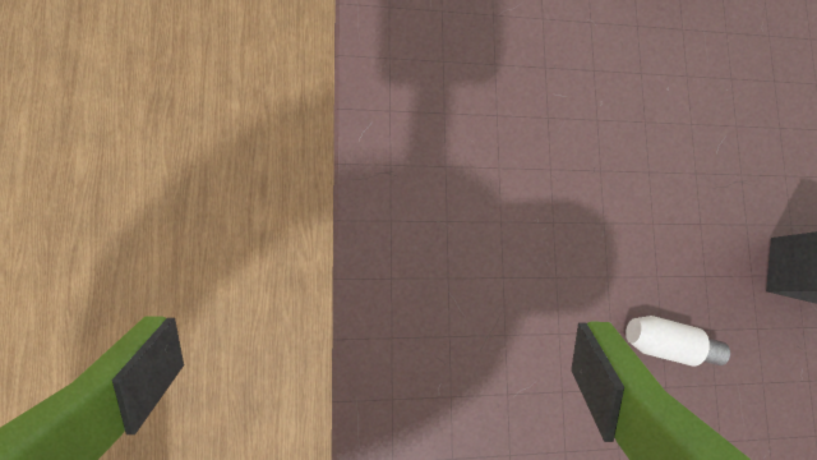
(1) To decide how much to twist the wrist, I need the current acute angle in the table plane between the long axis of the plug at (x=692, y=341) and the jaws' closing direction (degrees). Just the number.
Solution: 13
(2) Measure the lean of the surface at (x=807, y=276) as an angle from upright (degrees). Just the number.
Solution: 0
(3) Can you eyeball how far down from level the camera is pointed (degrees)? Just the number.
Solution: 78
